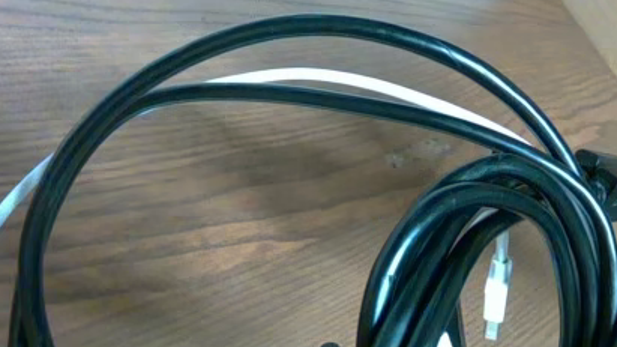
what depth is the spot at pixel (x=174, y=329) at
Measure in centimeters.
around 27.7 centimetres
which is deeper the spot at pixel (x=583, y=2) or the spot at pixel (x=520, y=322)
the spot at pixel (x=583, y=2)
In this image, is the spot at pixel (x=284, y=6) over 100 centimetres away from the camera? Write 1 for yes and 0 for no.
0
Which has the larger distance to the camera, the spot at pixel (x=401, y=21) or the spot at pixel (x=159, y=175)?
the spot at pixel (x=401, y=21)
